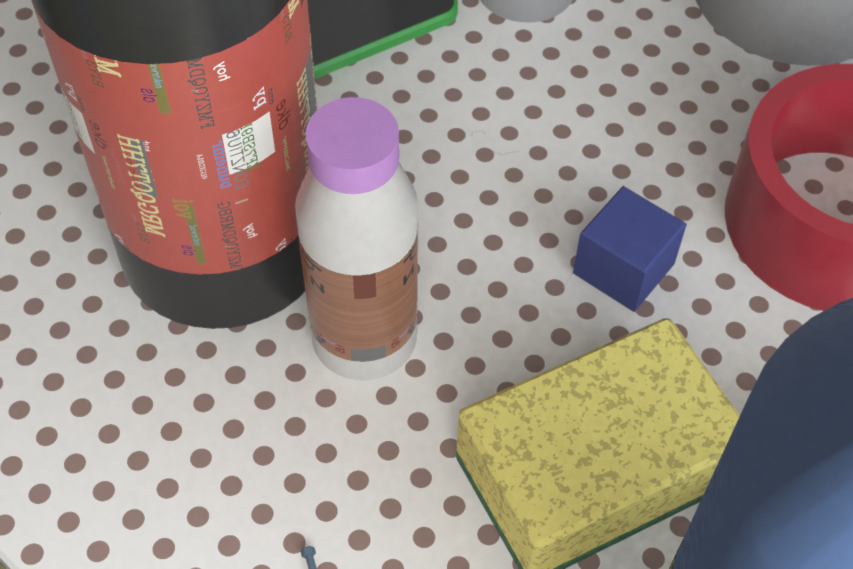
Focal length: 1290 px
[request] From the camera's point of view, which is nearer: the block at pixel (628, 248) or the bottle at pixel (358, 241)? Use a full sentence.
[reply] Checking the block at pixel (628, 248) against the bottle at pixel (358, 241), the one with less depth is the bottle.
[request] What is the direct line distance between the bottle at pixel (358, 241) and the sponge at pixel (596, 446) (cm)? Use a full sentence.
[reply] The direct distance between the bottle at pixel (358, 241) and the sponge at pixel (596, 446) works out to 11.1cm.
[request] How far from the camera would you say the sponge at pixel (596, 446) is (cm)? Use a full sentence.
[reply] Along the camera's viewing axis, the sponge at pixel (596, 446) is 45.2cm out.
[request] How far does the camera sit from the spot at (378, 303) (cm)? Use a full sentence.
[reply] The spot at (378, 303) is at a depth of 46.4cm.
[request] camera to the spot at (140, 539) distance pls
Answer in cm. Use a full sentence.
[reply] The estimated depth of the spot at (140, 539) from the camera is 47.2cm.
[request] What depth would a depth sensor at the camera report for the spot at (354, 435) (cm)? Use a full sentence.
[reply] Along the camera's viewing axis, the spot at (354, 435) is 49.6cm out.
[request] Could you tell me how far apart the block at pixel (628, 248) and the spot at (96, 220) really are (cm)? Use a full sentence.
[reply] The distance separating the block at pixel (628, 248) and the spot at (96, 220) is roughly 22.5cm.
